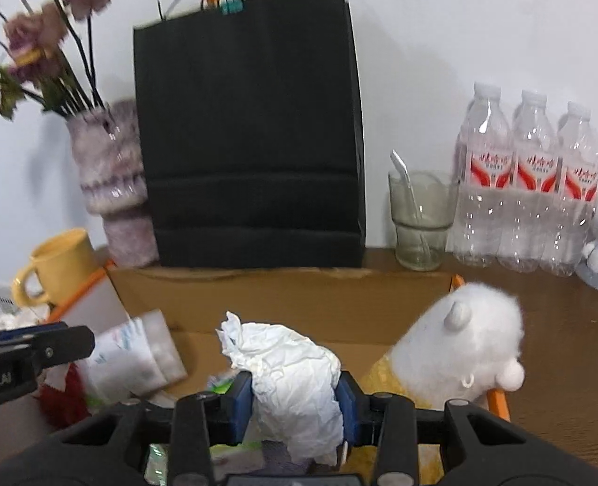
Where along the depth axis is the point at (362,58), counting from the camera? 15.4 inches
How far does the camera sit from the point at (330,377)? 5.1 inches
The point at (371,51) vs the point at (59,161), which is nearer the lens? the point at (371,51)
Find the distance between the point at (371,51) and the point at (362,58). 0.6 inches
